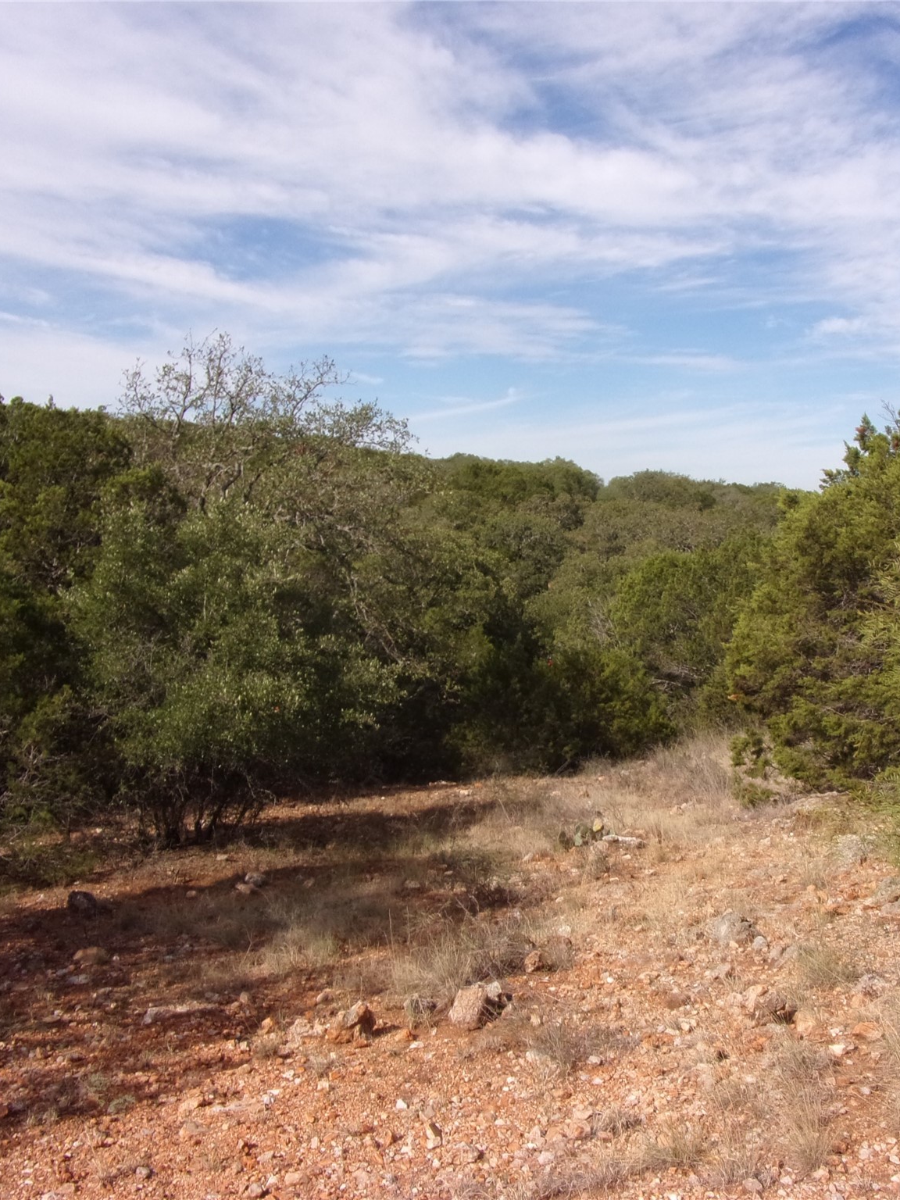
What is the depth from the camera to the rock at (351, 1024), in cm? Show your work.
Opposite edges: (328, 1024), (376, 1024)
Physical size across the view ≈ 19.5 cm
Size in the image = 376 − 328 = 48 px
Focal length ≈ 1110 px
Distance = focal length × physical size ÷ size in the image = 1110 × 19.5 ÷ 48 = 450.9 cm
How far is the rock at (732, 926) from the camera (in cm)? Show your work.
Opposite edges: (708, 930), (756, 930)
Physical size across the view ≈ 25.5 cm
Size in the image = 756 − 708 = 48 px
Distance = focal length × physical size ÷ size in the image = 1110 × 25.5 ÷ 48 = 589.7 cm
